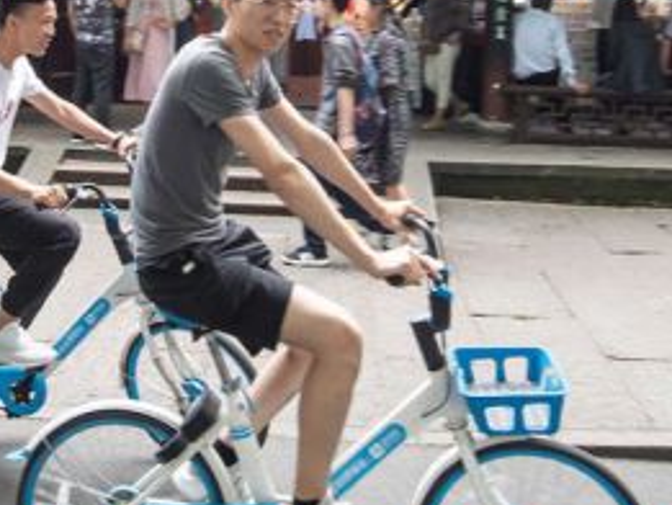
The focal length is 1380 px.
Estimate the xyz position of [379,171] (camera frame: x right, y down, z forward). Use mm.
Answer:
(276, -517, 8777)

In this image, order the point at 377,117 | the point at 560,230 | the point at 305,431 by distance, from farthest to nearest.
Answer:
the point at 560,230
the point at 377,117
the point at 305,431

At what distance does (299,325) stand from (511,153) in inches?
356

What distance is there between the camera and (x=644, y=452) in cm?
559

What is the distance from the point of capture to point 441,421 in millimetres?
3597

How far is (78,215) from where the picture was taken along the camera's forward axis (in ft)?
35.5

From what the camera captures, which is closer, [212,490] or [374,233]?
[212,490]

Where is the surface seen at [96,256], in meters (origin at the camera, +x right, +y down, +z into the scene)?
(-1.60, 0.03, 9.11)

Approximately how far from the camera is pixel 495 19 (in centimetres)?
1286

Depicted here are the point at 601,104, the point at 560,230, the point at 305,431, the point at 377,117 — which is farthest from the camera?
the point at 601,104

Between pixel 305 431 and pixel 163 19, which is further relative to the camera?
pixel 163 19

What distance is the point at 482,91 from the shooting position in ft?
48.1

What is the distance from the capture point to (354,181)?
3.76m

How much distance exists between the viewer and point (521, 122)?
42.6 ft

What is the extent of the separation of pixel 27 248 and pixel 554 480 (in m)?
2.35

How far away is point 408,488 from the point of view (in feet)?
16.6

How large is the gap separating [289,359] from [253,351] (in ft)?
0.40

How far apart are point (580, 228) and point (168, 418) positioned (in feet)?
24.2

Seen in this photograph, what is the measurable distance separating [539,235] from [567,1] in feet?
19.6

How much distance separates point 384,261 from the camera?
3489mm

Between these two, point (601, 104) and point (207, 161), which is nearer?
point (207, 161)

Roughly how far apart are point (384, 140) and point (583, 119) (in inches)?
190

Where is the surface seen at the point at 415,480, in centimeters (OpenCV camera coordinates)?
(29, 84, 515)
